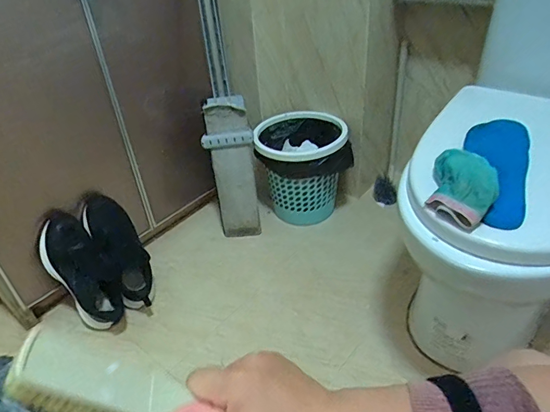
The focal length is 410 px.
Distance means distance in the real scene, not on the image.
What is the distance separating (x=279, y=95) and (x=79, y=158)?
1.922ft

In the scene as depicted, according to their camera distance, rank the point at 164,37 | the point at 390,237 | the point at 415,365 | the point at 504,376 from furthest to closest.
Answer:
the point at 390,237, the point at 164,37, the point at 415,365, the point at 504,376

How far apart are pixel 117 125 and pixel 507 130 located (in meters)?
0.85

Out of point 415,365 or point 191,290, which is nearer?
point 415,365

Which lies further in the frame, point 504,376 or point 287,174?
point 287,174

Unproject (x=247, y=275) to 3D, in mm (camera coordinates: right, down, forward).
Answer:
(-73, 186, 1105)

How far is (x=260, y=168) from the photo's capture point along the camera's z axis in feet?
3.87

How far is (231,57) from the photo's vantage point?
119.5 cm

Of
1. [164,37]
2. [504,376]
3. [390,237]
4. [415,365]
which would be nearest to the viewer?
[504,376]

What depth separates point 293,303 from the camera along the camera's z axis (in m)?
1.01

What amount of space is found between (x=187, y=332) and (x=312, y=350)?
0.988 ft

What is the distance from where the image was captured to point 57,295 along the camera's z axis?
104.8 centimetres

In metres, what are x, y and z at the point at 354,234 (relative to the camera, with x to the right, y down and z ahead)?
(0.243, 0.088, 1.252)

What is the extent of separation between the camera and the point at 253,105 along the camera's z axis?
123.5 cm

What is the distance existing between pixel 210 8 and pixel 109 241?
62.7 cm

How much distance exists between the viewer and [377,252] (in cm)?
117.9

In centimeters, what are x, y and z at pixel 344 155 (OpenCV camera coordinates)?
(19.2, -13.9, 114.0)

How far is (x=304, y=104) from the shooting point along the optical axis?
1269 mm

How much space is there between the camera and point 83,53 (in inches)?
35.82

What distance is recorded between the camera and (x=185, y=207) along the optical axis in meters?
1.22

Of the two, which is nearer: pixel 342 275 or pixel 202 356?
pixel 202 356

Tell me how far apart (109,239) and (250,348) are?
43.7 centimetres

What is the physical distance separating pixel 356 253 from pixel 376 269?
8.7 cm
